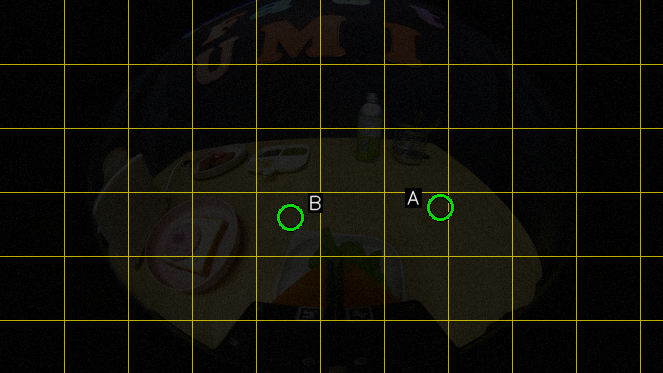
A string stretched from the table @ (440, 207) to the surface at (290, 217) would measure 29.0 cm.
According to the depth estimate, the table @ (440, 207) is 29.8 cm from the camera.
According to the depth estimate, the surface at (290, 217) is 27.6 cm from the camera.
